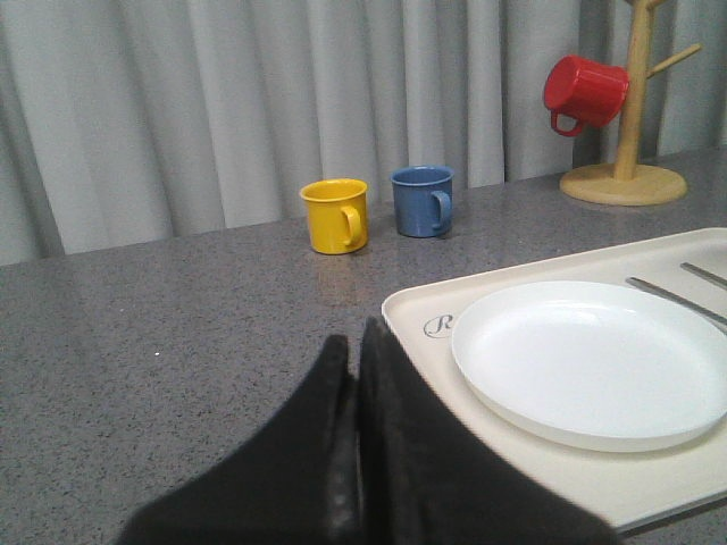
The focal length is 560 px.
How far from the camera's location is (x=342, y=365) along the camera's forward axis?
10.5cm

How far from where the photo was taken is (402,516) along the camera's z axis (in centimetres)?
6.8

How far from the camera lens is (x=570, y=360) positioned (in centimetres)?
40.2

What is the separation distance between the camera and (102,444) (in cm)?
37.2

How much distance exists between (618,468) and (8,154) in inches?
27.63

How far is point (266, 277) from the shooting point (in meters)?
0.592

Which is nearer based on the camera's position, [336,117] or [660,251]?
[660,251]

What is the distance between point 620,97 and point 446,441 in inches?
26.46

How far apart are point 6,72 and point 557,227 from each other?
0.652m

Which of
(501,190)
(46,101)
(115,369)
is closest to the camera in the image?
(115,369)

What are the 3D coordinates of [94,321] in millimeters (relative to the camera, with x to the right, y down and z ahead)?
(-257, 71, 534)

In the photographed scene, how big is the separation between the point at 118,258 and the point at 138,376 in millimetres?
284

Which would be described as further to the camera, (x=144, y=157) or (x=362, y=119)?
(x=362, y=119)

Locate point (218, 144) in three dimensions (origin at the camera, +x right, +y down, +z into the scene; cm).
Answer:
(-18.3, -12.9, 70.2)

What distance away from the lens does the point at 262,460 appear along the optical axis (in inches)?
2.76

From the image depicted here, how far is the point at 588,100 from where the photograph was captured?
65.3 cm

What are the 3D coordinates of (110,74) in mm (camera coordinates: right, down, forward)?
(-291, -198, 643)

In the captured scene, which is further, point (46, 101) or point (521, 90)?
point (521, 90)

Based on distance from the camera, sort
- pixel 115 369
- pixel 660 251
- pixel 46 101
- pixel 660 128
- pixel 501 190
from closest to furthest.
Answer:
pixel 115 369 → pixel 660 251 → pixel 46 101 → pixel 501 190 → pixel 660 128

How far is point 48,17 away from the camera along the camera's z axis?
0.606m

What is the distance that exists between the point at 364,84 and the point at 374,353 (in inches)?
26.04

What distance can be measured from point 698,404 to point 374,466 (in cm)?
33.0

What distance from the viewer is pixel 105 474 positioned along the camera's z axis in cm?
34.7
